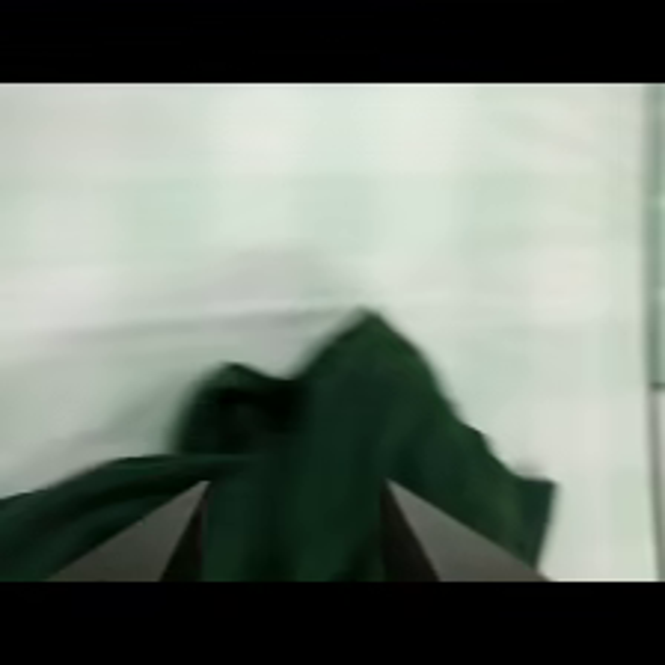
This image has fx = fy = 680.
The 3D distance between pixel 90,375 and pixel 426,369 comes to 155 mm.
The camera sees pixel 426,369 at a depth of 324 mm.
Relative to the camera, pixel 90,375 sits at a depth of 304 mm.
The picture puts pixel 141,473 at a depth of 287 mm.
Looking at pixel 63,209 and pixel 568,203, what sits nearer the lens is pixel 63,209.
